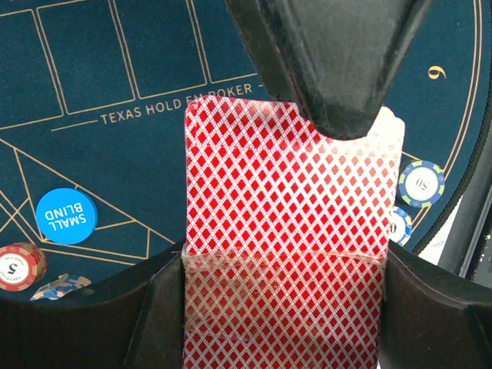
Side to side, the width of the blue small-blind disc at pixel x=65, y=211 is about 52mm.
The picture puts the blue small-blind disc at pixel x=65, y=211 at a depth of 284mm.
